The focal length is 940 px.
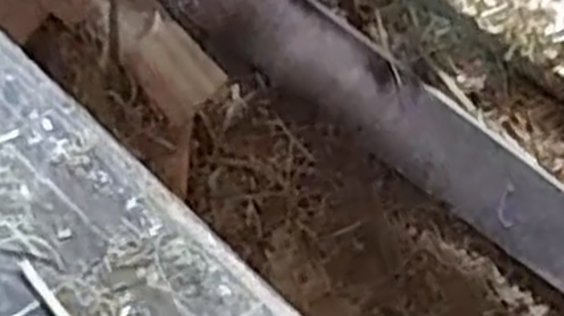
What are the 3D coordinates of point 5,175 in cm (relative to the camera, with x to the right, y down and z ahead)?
(-14.6, 0.9, 51.9)

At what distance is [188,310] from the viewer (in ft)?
1.62

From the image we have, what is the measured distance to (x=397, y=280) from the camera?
0.91m

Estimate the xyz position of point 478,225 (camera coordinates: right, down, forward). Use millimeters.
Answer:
(187, 65, 890)

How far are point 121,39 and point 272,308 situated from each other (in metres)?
0.49

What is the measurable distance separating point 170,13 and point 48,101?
393 mm

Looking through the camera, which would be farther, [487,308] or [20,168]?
[487,308]

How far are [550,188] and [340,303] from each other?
226mm

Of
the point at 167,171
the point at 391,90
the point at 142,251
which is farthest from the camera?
the point at 167,171

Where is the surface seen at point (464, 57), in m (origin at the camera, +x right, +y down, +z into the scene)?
(0.175, -0.097, 0.890)

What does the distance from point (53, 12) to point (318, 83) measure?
0.27 meters

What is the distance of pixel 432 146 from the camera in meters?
0.88

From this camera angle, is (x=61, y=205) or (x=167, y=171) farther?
(x=167, y=171)

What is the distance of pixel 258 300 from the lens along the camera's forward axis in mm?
501

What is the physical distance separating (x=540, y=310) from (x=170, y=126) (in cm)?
40.6

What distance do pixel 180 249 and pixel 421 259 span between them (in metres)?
0.45

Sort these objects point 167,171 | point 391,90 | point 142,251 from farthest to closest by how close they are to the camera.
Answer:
1. point 167,171
2. point 391,90
3. point 142,251

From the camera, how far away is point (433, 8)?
2.946 ft

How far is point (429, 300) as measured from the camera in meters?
0.91

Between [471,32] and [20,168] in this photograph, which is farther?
[471,32]

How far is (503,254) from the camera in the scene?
2.937 feet

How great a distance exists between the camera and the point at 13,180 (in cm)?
51.8

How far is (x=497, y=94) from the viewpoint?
888 mm
